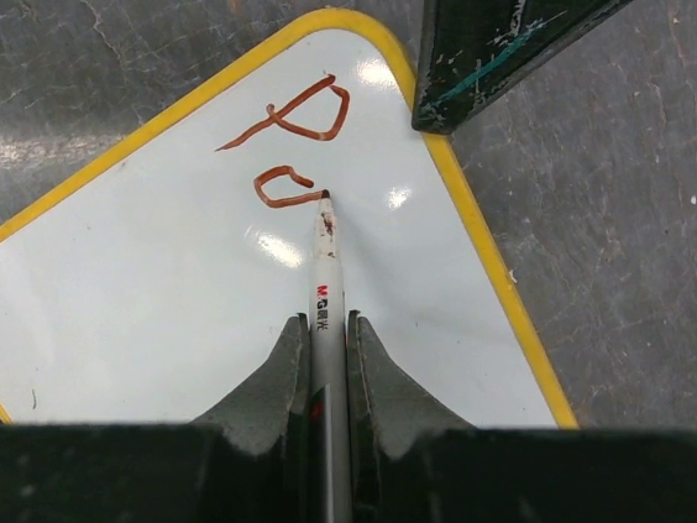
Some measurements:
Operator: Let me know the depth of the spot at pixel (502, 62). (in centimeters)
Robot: about 14.2 centimetres
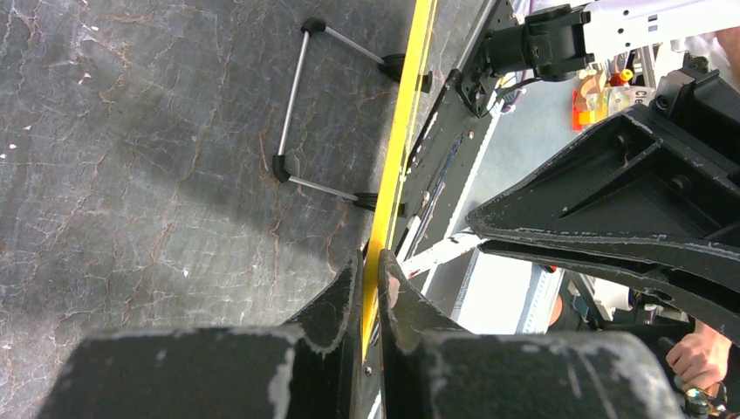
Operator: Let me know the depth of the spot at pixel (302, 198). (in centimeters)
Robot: about 36.5 centimetres
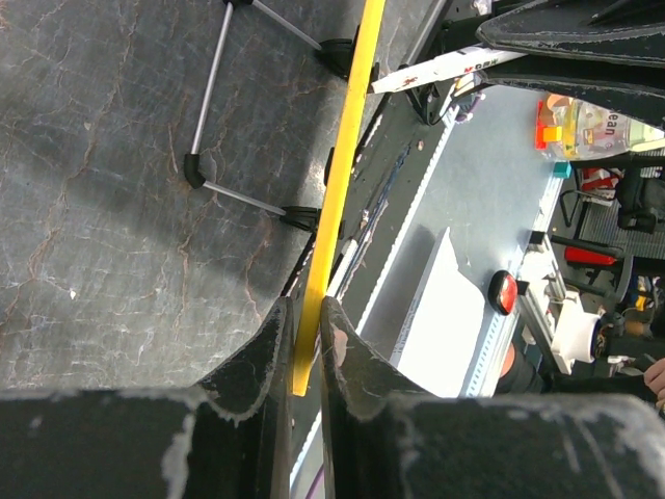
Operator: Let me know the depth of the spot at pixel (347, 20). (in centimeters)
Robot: about 43.7 centimetres
